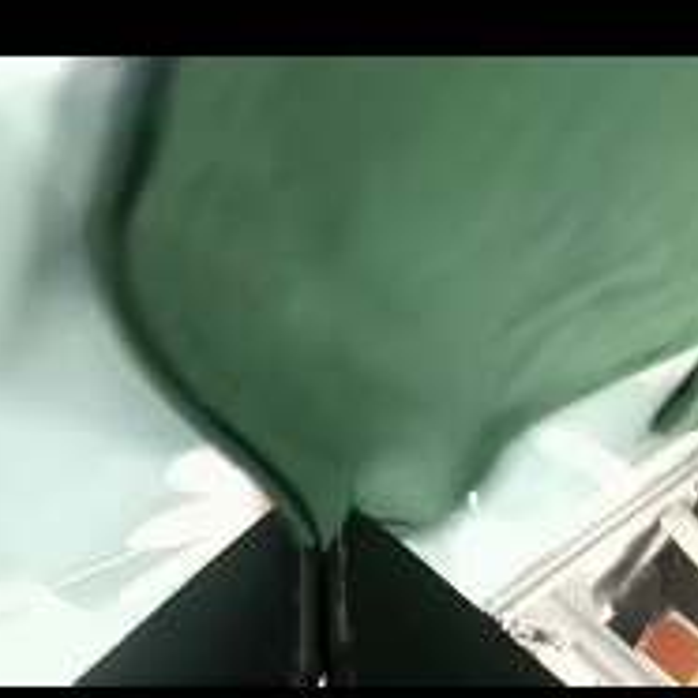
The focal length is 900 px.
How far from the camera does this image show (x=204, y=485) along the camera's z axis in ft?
0.727

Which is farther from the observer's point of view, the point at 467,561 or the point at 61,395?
the point at 467,561

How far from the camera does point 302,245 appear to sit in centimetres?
19.5

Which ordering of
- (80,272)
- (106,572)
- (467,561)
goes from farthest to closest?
(467,561) → (106,572) → (80,272)

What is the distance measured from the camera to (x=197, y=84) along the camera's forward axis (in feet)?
0.491

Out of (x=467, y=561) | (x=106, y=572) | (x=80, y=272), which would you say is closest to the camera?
(x=80, y=272)

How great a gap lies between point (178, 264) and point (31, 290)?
30 millimetres

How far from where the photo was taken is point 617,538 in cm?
58.3

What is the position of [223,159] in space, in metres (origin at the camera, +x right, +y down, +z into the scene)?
(-0.023, -0.034, 0.164)

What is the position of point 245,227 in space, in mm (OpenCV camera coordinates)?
(-20, -24, 179)

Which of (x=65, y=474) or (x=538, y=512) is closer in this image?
(x=65, y=474)

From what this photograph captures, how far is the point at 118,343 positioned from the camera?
17.2 cm

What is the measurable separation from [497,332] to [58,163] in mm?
176

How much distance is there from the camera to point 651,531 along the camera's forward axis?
2.101 ft

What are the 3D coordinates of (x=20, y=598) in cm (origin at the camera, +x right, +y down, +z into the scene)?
(-7.3, 5.5, 19.6)

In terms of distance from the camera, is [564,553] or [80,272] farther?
[564,553]

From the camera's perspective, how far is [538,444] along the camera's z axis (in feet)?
1.253

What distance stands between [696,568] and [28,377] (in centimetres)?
62.2

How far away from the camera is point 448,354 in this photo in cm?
27.3

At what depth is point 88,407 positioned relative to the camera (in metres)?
0.176

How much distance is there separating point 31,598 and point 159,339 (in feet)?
0.229

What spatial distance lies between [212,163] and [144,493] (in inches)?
3.26

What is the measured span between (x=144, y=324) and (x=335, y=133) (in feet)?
0.175
